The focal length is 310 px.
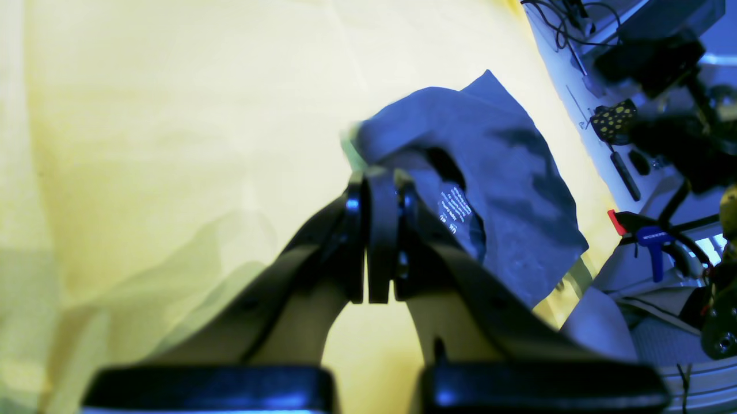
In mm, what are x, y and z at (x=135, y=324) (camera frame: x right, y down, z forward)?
(-107, 51, 138)

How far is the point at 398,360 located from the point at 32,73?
24.7 centimetres

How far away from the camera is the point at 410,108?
30.4cm

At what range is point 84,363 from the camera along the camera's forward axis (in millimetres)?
125

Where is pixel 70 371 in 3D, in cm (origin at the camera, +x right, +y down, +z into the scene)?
(-12.1, 6.4, 12.2)

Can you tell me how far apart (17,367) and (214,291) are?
7.1 centimetres

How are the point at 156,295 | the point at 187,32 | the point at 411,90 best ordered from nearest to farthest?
1. the point at 156,295
2. the point at 187,32
3. the point at 411,90

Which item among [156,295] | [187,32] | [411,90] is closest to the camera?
[156,295]

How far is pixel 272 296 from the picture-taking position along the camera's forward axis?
65mm

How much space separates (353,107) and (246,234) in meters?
0.14

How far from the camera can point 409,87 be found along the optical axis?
32.7 centimetres

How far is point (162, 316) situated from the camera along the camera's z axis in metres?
0.14

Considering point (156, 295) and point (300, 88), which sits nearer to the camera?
point (156, 295)

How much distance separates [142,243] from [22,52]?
4.29 inches

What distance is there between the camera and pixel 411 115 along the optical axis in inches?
11.86

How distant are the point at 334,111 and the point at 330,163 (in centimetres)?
5.0

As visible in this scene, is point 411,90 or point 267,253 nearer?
point 267,253

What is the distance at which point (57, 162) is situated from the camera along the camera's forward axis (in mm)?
139

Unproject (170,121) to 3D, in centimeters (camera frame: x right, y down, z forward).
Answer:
(-11.5, -5.0, 17.6)

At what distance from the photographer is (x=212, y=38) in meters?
0.21

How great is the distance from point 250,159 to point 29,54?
11.0 centimetres

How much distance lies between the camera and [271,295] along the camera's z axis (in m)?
0.07

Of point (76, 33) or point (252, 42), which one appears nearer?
point (76, 33)
